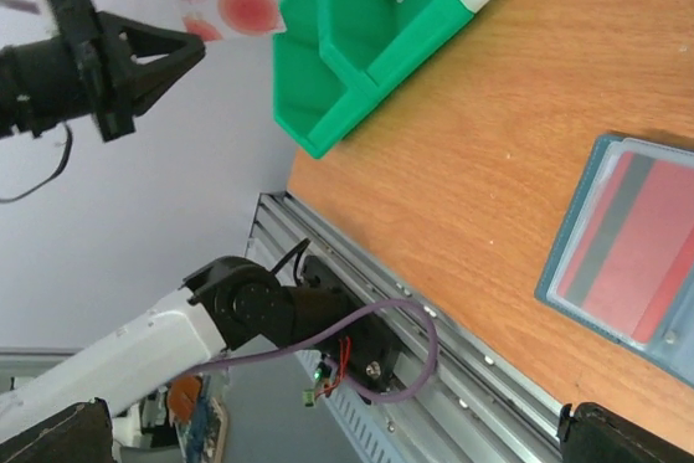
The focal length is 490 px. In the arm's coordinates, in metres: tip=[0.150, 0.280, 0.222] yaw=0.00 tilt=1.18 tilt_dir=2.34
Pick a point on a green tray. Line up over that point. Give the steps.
Green tray: at (350, 44)
Spot straight below the gripper: right of the image
Offset right in the image ≈ -0.221 m
Offset up in the image ≈ 0.302 m
Image right, in the arm's axes = (cos(yaw), sin(yaw)) = (cos(0.00), sin(0.00)) = (1.000, 0.000)
Image up, in the arm's axes = (-sin(yaw), cos(yaw)) = (0.000, 1.000)
Move = offset right × image right + offset up × image up = -0.221 × (1.000, 0.000) + 0.302 × (0.000, 1.000) = (-0.221, 0.302) m
New position = tip + move = (0.150, 0.280) + (-0.221, 0.302) = (-0.071, 0.582) m
Distance to move = √((-0.221)² + 0.302²) = 0.374 m
Lined up to begin with (within 0.02 m)? 0.374 ≥ 0.02, so no
